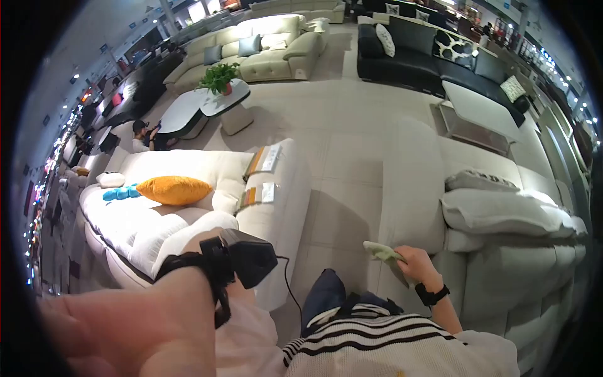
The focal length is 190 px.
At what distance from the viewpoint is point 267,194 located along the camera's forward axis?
0.985 m

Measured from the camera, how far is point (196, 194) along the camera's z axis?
1.057 m

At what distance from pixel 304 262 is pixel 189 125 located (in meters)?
1.984

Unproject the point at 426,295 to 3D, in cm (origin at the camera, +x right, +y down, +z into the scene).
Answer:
(28.8, 25.8, 37.9)

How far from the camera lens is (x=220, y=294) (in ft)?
0.369

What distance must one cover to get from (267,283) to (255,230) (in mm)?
287

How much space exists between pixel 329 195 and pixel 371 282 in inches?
29.97

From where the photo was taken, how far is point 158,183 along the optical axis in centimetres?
84.7

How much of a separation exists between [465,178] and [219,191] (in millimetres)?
1538

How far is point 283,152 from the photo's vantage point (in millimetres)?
1119

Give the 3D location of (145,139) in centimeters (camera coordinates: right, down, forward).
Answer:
(-246.4, -80.2, 195.9)

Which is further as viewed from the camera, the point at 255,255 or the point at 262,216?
the point at 262,216

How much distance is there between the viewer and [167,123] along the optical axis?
1.791m

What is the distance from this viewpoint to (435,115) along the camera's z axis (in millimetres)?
1848

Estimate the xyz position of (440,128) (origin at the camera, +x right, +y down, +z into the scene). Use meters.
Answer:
(1.501, -0.769, 1.809)

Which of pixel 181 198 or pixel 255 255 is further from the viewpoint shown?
pixel 181 198

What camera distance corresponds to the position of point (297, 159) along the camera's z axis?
1.191m

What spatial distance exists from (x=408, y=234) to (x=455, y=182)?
46.2 cm

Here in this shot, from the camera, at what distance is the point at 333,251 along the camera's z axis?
1386mm

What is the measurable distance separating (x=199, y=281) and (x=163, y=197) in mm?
1090
